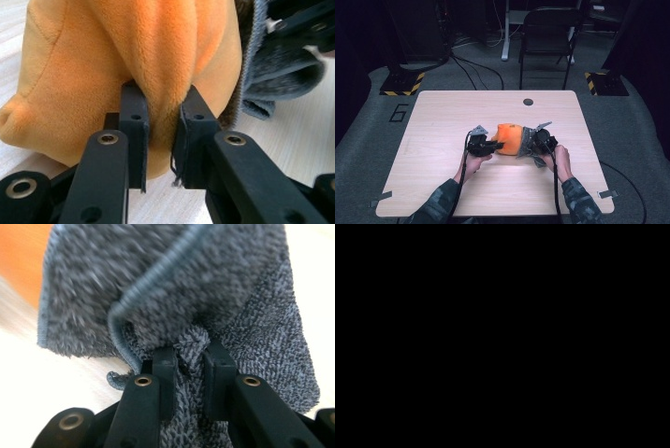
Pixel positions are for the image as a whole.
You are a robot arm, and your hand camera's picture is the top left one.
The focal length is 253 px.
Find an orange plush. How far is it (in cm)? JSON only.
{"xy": [120, 36], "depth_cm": 8.7}
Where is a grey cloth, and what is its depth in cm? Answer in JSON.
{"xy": [264, 65], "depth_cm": 18.9}
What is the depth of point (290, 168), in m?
0.203
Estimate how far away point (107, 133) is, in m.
0.073
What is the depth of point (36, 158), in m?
0.145
